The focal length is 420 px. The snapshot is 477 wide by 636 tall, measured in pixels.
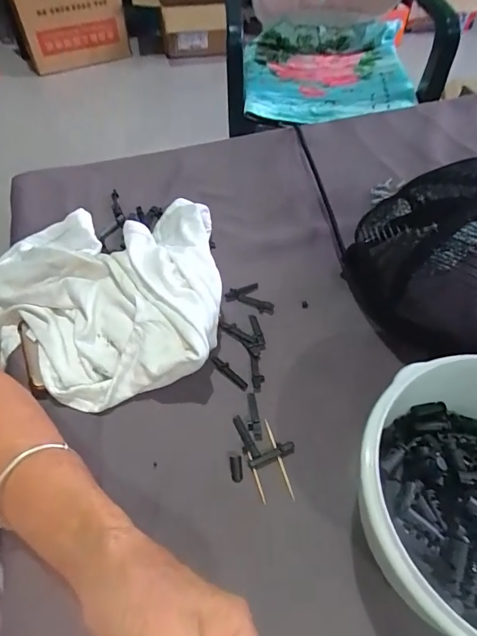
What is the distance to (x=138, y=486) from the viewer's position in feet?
0.995

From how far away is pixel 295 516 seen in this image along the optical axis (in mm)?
291

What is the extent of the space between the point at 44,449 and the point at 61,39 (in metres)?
1.794

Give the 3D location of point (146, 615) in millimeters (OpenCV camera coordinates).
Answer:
(-42, 136, 193)

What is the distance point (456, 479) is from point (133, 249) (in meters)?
0.291

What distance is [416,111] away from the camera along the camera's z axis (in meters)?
0.543

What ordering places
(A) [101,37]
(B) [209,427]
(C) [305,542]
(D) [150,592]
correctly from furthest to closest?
(A) [101,37] → (B) [209,427] → (C) [305,542] → (D) [150,592]

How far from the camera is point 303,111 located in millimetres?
902

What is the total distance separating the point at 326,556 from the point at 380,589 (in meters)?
0.036

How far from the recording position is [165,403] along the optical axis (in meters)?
0.337

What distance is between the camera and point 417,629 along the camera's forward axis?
0.251 meters

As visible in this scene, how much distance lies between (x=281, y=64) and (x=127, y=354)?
0.924 metres

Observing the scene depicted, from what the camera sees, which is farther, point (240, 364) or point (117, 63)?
point (117, 63)

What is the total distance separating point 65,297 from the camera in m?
0.369

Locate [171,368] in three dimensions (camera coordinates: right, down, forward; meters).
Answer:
(-0.051, 0.038, 0.319)

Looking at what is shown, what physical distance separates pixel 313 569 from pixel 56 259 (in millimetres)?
321

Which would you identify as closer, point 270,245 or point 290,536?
point 290,536

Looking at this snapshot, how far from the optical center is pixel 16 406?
0.289 m

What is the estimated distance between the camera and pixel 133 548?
223 mm

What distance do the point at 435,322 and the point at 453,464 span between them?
0.187m

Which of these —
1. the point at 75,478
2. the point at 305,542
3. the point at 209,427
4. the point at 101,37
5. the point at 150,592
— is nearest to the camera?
the point at 150,592

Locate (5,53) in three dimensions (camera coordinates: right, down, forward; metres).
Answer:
(-0.960, -1.090, 1.745)

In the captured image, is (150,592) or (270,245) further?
(270,245)
